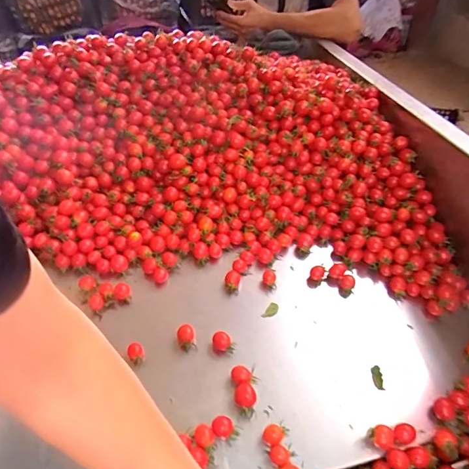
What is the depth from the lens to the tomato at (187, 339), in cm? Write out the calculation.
Edges: (186, 323), (186, 351)
Actual size across the line of sight ≈ 4.3 cm
Apparent size = 351 - 323 = 28 px
Focal length ≈ 400 px
Distance from the camera = focal length * actual size / apparent size = 400 * 4.3 / 28 = 61.4 cm
